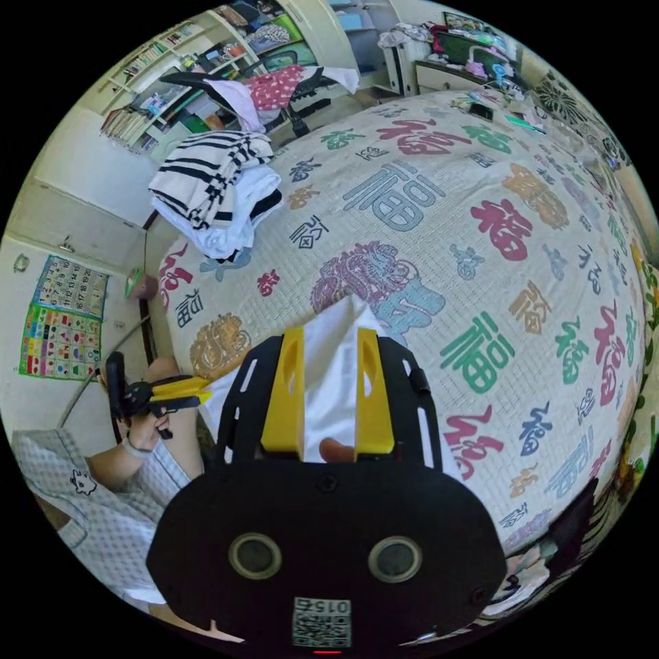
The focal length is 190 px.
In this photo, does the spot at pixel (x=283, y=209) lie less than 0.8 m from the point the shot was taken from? yes
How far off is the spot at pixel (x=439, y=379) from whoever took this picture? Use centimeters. About 22.3 cm from the camera.
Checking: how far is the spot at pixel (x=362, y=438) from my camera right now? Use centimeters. Close to 6.1 cm.
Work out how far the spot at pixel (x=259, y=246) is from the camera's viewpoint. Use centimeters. It's about 32.8 cm away.
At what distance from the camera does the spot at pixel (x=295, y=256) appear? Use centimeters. It's about 30.2 cm away.
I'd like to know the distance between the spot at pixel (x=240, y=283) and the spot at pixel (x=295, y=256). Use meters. I get 0.119 m.
